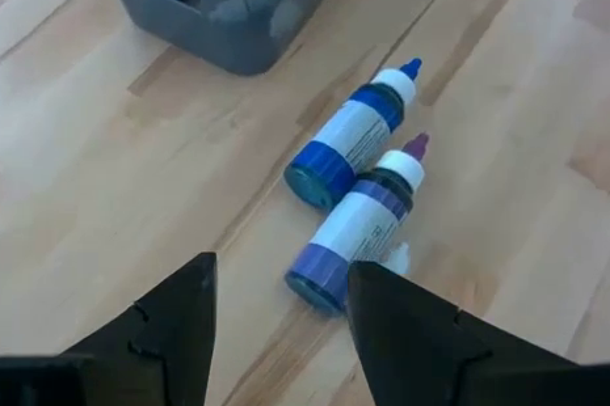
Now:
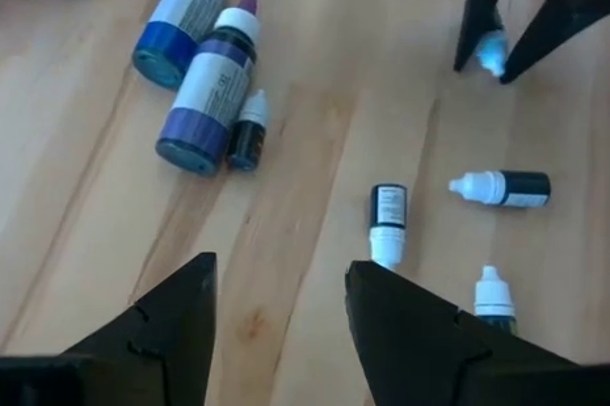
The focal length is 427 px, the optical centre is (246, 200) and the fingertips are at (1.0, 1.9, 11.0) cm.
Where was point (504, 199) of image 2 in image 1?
out of view
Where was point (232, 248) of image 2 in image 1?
[330, 402]
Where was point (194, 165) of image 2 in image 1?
[317, 302]
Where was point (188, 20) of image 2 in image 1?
[353, 151]
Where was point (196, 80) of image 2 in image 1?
[344, 221]
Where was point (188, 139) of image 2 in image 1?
[321, 283]
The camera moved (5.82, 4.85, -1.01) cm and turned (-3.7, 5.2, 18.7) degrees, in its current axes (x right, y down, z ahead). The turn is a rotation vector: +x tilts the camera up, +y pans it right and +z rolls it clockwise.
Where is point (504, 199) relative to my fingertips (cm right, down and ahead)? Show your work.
Same point in image 1: out of view, so can't triangulate
Estimated depth ≈ 23.1 cm
Right of the camera ≈ 14.1 cm
Down from the camera ≈ 0.0 cm
From the fingertips = (right, down, depth) - fingertips = (14.1, 0.0, 23.1) - (1.0, 1.9, 11.0) = (13.1, -1.9, 12.1) cm
Is that point where the fingertips would close? no
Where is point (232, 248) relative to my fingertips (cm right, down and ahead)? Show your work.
Same point in image 1: (330, 402)
Lens distortion: small
Without the rotation = (330, 402) rotated by (3.7, -5.2, -18.7) degrees = (342, 337)
Parallax in x = 342 - 232 = 110 px
Pixels from centre = 342 - 246 = 96 px
Depth = (focal length * move right - pixels from centre * move ahead) / parallax = (427 * 5.82 - 96 * (-1.01)) / 110 = (2485.14 - (-96.96)) / 110 = 2582.1 / 110 = 23.5 cm
Right of the camera = (x - centre x) * depth / focal length = (232 - 246) * 23.5 / 427 = -0.8 cm
Down from the camera = (y - centre y) * depth / focal length = (248 - 200) * 23.5 / 427 = 2.6 cm
From the fingertips = (right, down, depth) - fingertips = (-0.8, 2.6, 23.5) - (1.0, 1.9, 11.0) = (-1.8, 0.7, 12.5) cm
Is that point where the fingertips would close? no
